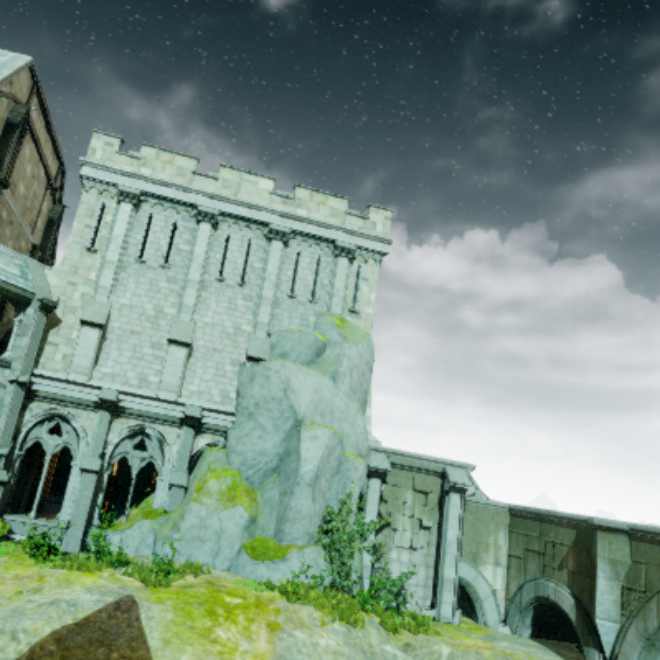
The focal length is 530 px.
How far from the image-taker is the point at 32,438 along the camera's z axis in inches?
720

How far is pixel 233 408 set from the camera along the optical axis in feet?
67.6

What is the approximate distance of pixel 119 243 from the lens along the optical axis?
68.0ft

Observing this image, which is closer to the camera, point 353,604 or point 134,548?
point 353,604

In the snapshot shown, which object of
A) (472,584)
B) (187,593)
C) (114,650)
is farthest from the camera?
(472,584)

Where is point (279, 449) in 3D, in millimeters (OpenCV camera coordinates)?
(-1964, 4405, 19463)

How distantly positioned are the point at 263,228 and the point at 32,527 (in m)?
14.6

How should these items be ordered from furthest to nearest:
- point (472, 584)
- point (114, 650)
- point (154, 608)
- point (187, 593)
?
point (472, 584) > point (187, 593) > point (154, 608) > point (114, 650)

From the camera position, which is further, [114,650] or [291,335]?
[291,335]

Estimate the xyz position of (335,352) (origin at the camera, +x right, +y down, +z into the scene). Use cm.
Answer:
(10, 89, 2178)

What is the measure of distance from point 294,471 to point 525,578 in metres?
10.7

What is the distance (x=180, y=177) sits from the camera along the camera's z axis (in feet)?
73.1

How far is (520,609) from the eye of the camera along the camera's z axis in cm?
2177

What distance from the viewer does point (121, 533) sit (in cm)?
1819

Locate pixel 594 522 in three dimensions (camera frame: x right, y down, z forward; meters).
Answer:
(8.58, 6.35, 18.92)

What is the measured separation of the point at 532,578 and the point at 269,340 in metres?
13.6

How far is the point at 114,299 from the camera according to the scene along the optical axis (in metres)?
20.3

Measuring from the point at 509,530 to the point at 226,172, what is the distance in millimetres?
19601

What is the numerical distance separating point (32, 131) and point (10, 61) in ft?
12.5

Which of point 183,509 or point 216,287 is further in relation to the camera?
point 216,287

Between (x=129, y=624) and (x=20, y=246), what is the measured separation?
2185cm

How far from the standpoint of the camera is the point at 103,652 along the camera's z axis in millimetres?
10995

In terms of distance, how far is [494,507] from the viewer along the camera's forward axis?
77.4 feet
